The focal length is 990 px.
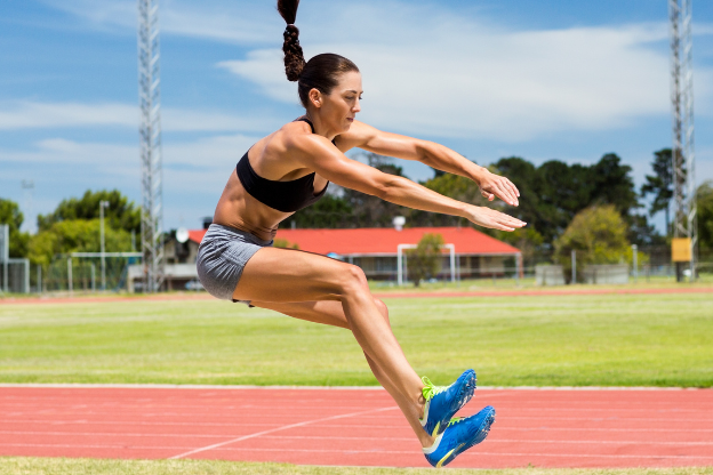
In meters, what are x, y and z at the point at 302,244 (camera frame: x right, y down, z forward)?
(-4.17, 0.57, 76.22)

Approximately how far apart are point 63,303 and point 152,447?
42585 millimetres

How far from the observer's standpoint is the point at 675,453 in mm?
8361

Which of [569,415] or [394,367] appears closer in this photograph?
[394,367]

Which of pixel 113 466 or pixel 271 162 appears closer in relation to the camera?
pixel 271 162

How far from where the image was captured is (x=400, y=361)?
4752 mm

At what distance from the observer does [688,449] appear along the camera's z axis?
8.59m

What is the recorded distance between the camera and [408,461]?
335 inches

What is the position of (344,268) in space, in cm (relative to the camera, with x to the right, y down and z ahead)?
(-6, 15, 476)

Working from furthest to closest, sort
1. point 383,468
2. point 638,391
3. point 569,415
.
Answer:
point 638,391, point 569,415, point 383,468

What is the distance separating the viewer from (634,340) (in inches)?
864

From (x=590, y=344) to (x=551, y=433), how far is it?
40.7 ft

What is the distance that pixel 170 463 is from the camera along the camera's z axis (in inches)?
329

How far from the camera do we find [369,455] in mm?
8884

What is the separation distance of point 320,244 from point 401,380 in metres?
72.9

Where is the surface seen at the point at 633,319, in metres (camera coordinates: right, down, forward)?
(7.89, 2.33, 28.08)

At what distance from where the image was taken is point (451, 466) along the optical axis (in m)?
8.22

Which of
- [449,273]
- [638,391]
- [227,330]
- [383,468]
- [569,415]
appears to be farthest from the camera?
[449,273]

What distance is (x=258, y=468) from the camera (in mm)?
7929

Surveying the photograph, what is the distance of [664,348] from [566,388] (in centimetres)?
736

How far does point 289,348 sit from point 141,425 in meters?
11.8

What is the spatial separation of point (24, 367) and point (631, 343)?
12.6 meters

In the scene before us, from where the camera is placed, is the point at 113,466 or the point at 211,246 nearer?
the point at 211,246
